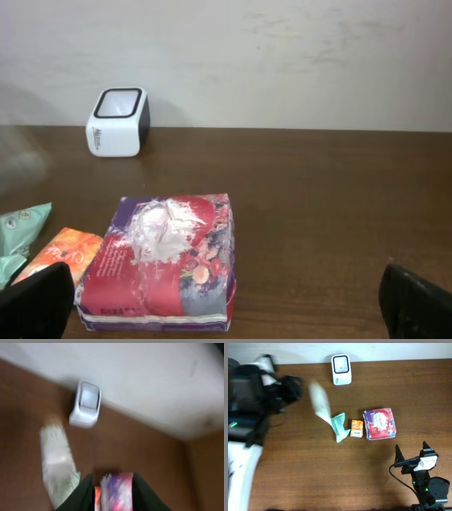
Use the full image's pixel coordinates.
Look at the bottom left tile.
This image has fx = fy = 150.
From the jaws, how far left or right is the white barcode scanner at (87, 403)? Left: 9.3 cm.
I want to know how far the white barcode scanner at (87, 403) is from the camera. 50.8 cm.
